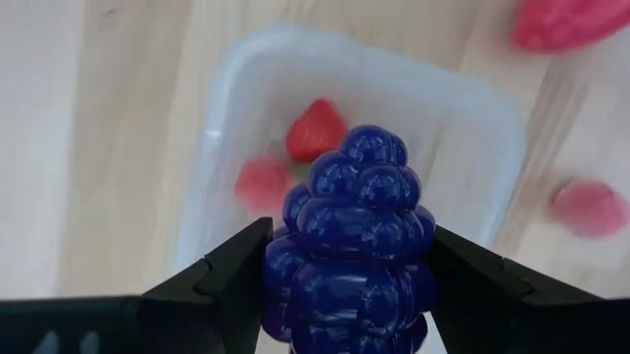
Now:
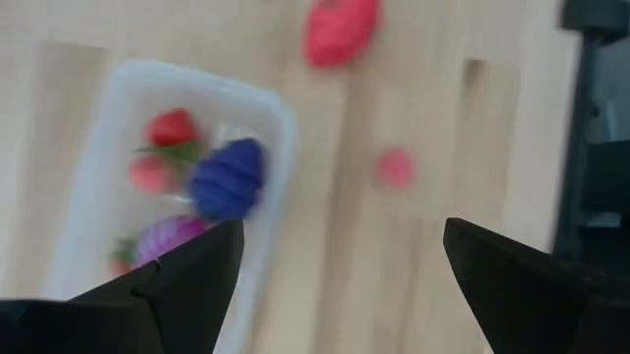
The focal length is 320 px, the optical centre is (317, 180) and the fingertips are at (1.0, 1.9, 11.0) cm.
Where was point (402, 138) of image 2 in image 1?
[601, 163]
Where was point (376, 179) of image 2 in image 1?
[553, 214]
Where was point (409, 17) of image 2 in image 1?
out of view
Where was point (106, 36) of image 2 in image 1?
out of view
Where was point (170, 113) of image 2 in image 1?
[317, 107]
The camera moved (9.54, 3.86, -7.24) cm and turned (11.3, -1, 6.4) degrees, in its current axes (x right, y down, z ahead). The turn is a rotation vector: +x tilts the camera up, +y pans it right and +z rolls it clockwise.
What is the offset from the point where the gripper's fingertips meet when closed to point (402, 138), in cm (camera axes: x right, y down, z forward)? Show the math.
Same point in image 1: (601, 163)
Lens distortion: small
With the camera's turn undone = (601, 163) rotated by (-11.3, 1, -6.4) degrees = (611, 194)
Shift in x = 611 - 402 = 209 px
Pixels from centre = 611 - 317 = 294 px
Depth = (focal length * move right - pixels from centre * move ahead) / shift = (320 * 9.54 - 294 * (-7.24)) / 209 = (3052.8 - (-2128.56)) / 209 = 5181.36 / 209 = 24.8 cm
Right of the camera = (x - centre x) * depth / focal length = (402 - 317) * 24.8 / 320 = 6.6 cm
Down from the camera = (y - centre y) * depth / focal length = (138 - 180) * 24.8 / 320 = -3.3 cm
Offset = (right, down, depth) - fingertips = (6.6, -3.3, 24.8) - (1.0, 1.9, 11.0) = (5.6, -5.2, 13.8) cm
Between the fingers? no
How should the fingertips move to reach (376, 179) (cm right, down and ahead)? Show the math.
Same point in image 1: (553, 214)
Lens distortion: small
With the camera's turn undone = (553, 214) rotated by (-11.3, 1, -6.4) degrees = (576, 252)
Shift in x = 576 - 376 = 200 px
Pixels from centre = 576 - 317 = 259 px
Depth = (focal length * move right - pixels from centre * move ahead) / shift = (320 * 9.54 - 259 * (-7.24)) / 200 = (3052.8 - (-1875.16)) / 200 = 4927.96 / 200 = 24.6 cm
Right of the camera = (x - centre x) * depth / focal length = (376 - 317) * 24.6 / 320 = 4.5 cm
Down from the camera = (y - centre y) * depth / focal length = (179 - 180) * 24.6 / 320 = -0.1 cm
Offset = (right, down, depth) - fingertips = (4.5, -0.1, 24.6) - (1.0, 1.9, 11.0) = (3.5, -2.0, 13.6) cm
Between the fingers? no
